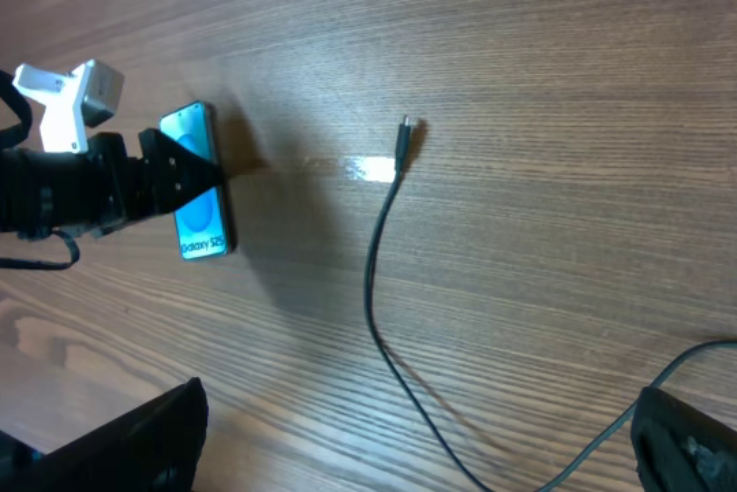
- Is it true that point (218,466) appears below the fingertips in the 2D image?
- Yes
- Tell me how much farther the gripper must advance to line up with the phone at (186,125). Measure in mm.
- Approximately 353 millimeters
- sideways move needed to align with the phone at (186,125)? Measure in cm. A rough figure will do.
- Left: 22 centimeters
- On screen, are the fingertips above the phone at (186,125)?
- No
